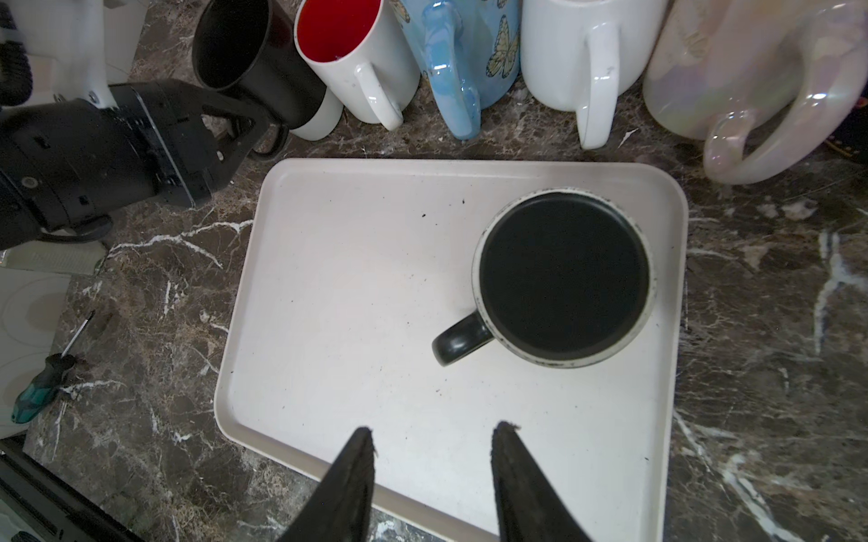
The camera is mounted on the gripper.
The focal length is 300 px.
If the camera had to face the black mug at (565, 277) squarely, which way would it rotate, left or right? right
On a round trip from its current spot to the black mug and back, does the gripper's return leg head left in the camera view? yes
